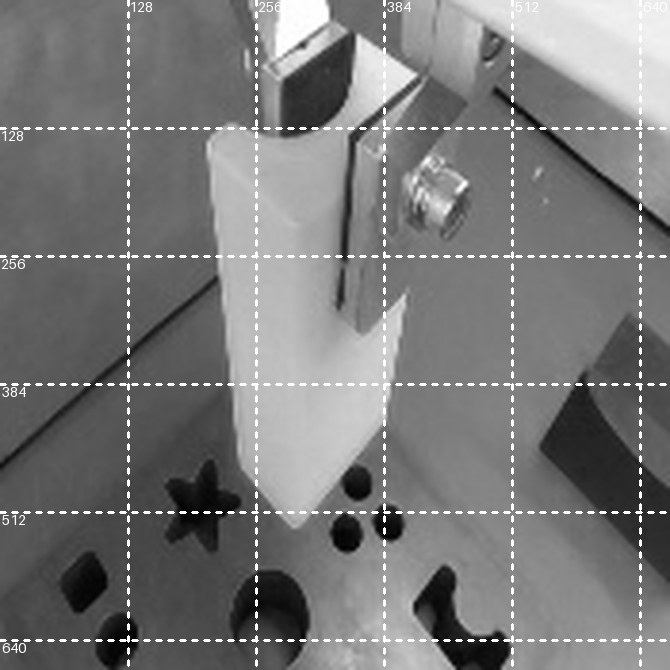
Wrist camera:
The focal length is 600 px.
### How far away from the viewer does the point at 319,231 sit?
5.1 in

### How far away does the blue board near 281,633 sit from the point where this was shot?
14.4 in

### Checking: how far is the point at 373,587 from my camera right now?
13.3 in

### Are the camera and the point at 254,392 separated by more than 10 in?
no

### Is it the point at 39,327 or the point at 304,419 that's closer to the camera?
the point at 304,419

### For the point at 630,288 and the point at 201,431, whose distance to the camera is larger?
the point at 630,288

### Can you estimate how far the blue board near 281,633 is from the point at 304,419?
9.3 in

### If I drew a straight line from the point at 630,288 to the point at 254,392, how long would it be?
18.0 in

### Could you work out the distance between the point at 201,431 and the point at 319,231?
10.4 in

